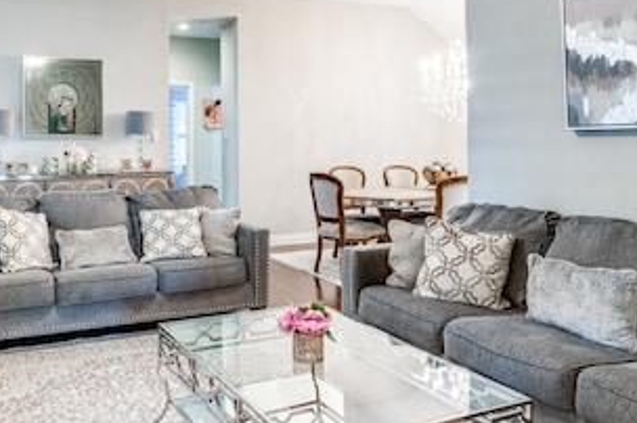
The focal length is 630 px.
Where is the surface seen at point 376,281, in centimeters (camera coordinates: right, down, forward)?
(31, 40, 393)

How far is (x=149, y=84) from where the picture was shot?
660cm

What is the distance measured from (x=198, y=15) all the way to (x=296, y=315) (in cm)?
515

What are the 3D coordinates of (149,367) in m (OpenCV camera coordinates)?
(-0.96, 0.87, 3.55)

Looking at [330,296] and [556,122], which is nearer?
[556,122]

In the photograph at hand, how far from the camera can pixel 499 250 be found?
3497 millimetres

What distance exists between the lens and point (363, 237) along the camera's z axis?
612 centimetres

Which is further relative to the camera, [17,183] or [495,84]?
[17,183]

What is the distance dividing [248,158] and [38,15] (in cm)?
283

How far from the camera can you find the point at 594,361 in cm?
271

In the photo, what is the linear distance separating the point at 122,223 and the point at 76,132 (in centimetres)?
232

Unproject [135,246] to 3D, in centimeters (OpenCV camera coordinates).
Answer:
(-131, 25, 439)

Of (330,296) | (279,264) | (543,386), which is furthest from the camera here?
(279,264)

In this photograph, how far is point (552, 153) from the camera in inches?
154

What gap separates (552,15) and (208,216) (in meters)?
2.53

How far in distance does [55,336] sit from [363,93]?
5.31m

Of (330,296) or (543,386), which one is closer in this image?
(543,386)

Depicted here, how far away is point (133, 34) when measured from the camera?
646 centimetres

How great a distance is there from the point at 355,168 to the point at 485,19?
12.4 feet

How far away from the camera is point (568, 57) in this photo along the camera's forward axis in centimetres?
369

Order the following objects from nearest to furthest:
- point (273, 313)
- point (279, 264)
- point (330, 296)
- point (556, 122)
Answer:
point (273, 313), point (556, 122), point (330, 296), point (279, 264)

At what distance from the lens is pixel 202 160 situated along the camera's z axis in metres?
9.73

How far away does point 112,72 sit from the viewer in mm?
6369
